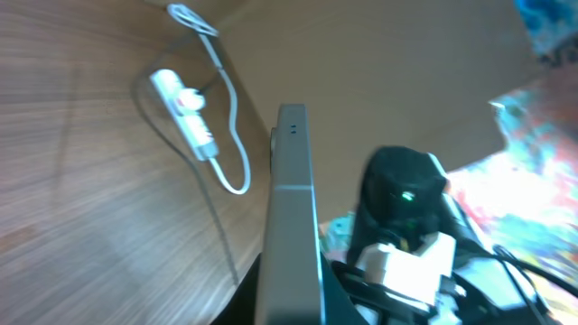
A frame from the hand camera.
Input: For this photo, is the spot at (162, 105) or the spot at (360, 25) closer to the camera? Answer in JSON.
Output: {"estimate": "spot at (162, 105)"}
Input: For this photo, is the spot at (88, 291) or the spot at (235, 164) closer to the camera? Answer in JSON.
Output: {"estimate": "spot at (88, 291)"}
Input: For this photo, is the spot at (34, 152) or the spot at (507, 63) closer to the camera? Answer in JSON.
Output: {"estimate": "spot at (34, 152)"}
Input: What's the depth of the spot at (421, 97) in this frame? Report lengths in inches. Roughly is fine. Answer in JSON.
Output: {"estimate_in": 34}
